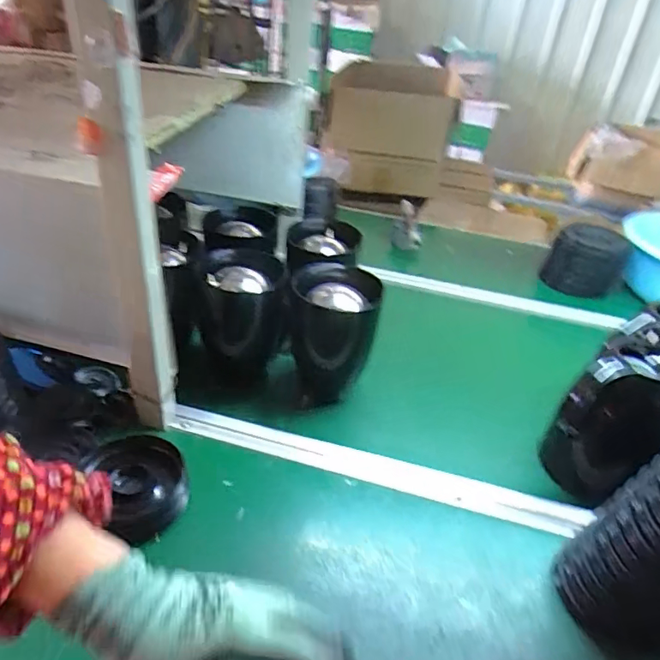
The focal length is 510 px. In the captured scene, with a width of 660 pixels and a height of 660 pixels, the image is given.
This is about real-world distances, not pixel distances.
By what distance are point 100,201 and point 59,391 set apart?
271 millimetres

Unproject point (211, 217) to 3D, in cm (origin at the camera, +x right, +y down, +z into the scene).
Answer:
(-21.2, -20.1, 91.5)

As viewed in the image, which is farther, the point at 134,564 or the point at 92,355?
the point at 92,355

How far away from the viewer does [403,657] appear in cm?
50.5

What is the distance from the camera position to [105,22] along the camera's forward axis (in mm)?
427

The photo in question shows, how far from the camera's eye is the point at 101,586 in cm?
31.7

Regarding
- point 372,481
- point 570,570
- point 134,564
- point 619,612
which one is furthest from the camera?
point 372,481

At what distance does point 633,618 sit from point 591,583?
0.05m

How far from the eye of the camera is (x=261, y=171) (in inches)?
39.93

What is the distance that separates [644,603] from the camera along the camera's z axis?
51.1 centimetres

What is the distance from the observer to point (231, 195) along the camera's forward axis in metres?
1.10

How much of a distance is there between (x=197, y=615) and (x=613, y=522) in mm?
450

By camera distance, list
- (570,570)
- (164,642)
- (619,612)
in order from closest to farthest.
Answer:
(164,642) < (619,612) < (570,570)

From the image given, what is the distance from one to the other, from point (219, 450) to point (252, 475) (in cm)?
6.0

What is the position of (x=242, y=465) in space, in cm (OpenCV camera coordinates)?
(-11.5, 17.7, 67.2)

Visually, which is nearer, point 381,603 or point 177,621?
point 177,621

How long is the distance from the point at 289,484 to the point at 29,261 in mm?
456

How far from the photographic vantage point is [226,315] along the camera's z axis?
747mm

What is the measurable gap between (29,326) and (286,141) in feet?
1.79

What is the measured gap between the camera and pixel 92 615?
31.0 cm

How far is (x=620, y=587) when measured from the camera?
527 mm

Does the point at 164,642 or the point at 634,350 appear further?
the point at 634,350

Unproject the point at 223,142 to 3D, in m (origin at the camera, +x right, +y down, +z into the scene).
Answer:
(-0.198, -0.347, 0.951)
